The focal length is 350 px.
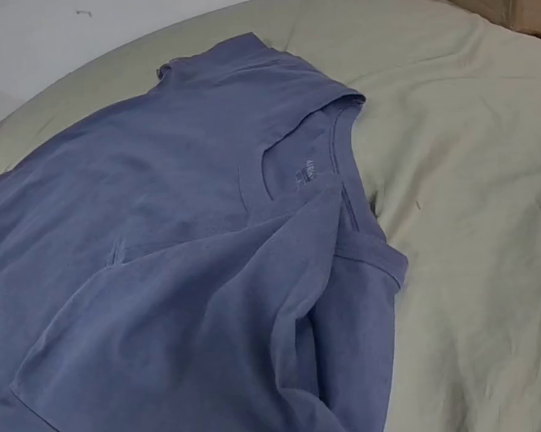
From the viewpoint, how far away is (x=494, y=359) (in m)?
0.133

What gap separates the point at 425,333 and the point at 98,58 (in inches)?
45.69

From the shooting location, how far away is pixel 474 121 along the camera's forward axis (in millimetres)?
270

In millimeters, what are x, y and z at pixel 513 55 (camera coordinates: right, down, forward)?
(316, -247, 378)

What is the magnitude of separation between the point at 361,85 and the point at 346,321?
0.274 meters

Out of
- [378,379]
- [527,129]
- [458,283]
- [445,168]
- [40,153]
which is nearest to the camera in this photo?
[378,379]

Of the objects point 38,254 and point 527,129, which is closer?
point 527,129

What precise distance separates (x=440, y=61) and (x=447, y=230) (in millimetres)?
283

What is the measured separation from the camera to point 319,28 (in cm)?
53.2

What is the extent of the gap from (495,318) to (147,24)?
45.56 inches

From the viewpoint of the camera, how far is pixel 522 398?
0.116 metres

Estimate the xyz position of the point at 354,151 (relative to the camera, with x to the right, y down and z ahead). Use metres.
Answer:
(0.064, -0.052, 0.266)

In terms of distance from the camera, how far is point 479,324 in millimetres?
148

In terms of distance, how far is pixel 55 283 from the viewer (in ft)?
0.848

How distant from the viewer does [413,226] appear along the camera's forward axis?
0.658ft

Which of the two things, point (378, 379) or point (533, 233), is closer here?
point (378, 379)

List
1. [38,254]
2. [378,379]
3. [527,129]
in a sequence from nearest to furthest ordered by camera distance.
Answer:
[378,379], [527,129], [38,254]

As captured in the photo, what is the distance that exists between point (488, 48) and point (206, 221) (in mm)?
448

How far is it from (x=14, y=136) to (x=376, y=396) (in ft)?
2.943

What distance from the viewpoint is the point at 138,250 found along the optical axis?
245 millimetres

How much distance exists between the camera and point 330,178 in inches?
9.21

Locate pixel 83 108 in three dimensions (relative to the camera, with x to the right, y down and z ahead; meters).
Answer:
(-0.333, -0.212, 0.570)
